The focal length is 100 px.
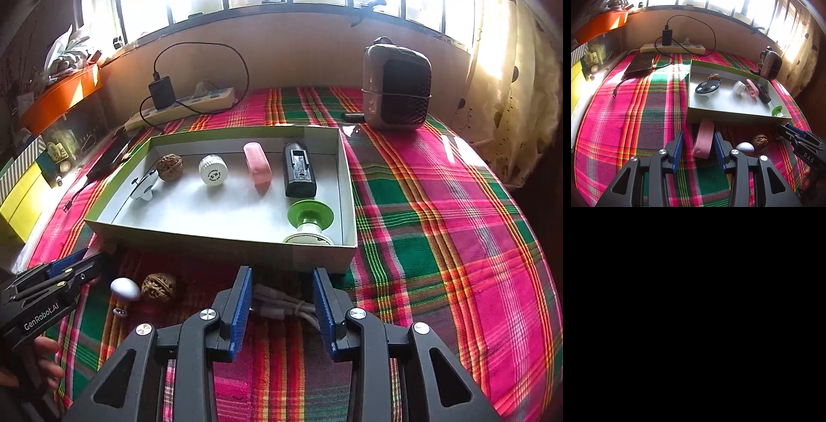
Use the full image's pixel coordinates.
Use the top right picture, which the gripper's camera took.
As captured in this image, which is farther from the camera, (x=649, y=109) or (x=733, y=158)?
(x=649, y=109)

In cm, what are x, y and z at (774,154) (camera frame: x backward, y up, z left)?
(-12.6, -8.7, -14.1)

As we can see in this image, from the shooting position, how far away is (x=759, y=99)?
21.9cm

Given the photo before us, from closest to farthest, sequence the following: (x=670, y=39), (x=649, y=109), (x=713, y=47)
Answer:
(x=649, y=109), (x=670, y=39), (x=713, y=47)

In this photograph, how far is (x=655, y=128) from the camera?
0.126 metres

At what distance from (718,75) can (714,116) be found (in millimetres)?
102

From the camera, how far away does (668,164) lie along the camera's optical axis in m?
0.068

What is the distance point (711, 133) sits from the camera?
11.3 centimetres

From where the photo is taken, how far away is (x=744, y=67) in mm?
370

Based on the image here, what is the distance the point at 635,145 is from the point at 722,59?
1.339ft

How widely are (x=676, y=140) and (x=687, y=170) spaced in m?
0.041

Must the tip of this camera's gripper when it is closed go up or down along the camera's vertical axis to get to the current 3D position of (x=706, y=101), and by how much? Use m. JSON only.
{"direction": "up", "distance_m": 0.046}

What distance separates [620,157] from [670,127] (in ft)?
0.279

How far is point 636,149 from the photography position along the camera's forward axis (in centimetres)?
10.0

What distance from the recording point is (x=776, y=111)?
18.3 centimetres

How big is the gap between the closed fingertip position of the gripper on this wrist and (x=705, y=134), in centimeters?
2.2

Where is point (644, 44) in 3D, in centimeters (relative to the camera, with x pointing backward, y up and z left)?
(-34.6, 30.7, 26.1)

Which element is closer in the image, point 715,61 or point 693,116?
point 693,116

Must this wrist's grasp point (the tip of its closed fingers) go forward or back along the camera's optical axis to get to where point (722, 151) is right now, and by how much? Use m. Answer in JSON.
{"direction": "back", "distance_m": 0.050}

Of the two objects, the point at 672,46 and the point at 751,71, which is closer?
the point at 672,46

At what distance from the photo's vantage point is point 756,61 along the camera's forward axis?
20.58 inches

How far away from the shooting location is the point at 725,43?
428 millimetres

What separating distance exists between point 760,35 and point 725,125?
623mm

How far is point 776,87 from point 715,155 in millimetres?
418

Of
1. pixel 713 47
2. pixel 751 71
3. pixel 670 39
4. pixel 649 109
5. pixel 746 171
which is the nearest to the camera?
pixel 746 171

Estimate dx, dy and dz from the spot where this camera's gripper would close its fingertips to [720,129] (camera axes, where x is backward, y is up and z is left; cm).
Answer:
(-1.3, 0.3, -3.3)

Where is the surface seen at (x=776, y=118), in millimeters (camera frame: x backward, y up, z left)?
(-140, -19, -146)
